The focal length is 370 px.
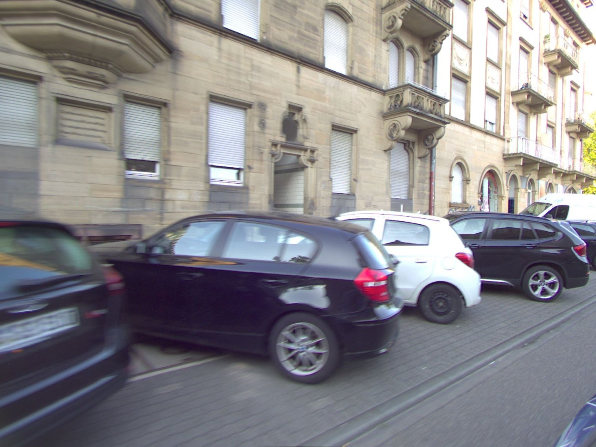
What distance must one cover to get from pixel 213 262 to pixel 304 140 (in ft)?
26.4

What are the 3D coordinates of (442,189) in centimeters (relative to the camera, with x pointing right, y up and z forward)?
(628, 144, 1599)

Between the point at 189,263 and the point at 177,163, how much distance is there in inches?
221

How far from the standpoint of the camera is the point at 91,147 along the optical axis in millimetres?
7434

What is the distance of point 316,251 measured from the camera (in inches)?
133

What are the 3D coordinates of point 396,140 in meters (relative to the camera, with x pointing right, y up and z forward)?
(3.57, 2.87, 13.30)

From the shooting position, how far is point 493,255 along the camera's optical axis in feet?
22.5

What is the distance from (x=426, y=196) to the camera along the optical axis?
49.7 feet

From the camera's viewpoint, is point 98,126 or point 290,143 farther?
point 290,143

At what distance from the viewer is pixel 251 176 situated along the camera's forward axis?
9.82 m

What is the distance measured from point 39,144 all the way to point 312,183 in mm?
6882

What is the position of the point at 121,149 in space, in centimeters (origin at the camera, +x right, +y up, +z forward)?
(-373, 150, 785)

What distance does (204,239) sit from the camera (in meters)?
3.77

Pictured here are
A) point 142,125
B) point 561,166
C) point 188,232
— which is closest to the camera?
point 188,232

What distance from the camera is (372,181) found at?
42.6 feet

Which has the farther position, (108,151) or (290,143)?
(290,143)

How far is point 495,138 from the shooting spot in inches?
753

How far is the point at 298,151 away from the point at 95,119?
5359 mm

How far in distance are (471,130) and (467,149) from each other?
924 mm

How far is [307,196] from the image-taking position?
11342 millimetres

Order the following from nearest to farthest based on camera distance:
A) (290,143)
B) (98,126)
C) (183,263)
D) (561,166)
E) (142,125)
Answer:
(183,263)
(98,126)
(142,125)
(290,143)
(561,166)

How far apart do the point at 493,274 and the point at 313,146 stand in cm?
620

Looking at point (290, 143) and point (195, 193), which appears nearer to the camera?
point (195, 193)
